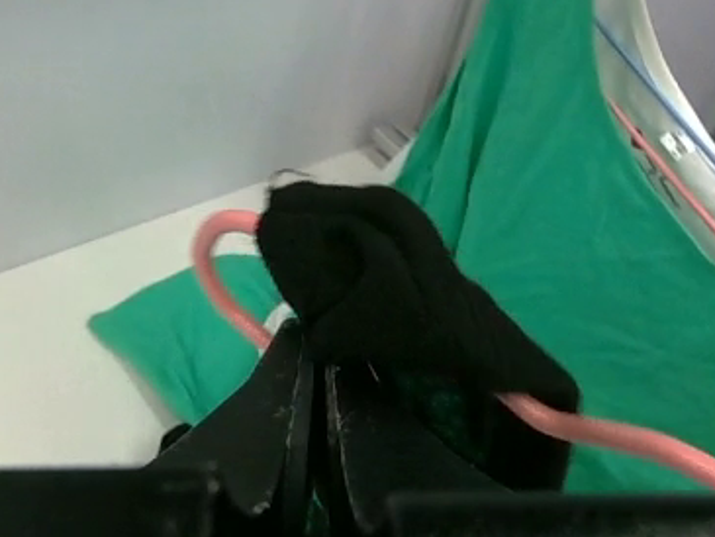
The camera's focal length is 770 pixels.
Q1. Answer this for the image: the spot at (x=426, y=271) closer to the camera than the spot at (x=4, y=326)?
A1. Yes

Q2. Q: distance between the spot at (x=253, y=85) and the spot at (x=200, y=102)?
A2. About 5.3 cm

Q3. Now find how far the spot at (x=4, y=326) is from the spot at (x=469, y=379).
A3. About 59.6 cm

Q4. Let me check the distance from the spot at (x=451, y=20) to the spot at (x=426, y=271).
A4. About 70.9 cm

Q5. depth of the spot at (x=253, y=85)
A5. About 68.3 cm

Q6. In this picture, how far from the camera is the spot at (x=694, y=347)?
A6. About 43.6 cm

Q7. Compute the depth of the spot at (x=200, y=102) in camera coordinates.
A7. About 66.0 cm

Q8. Let me know the depth of the spot at (x=469, y=379).
A8. About 12.5 cm

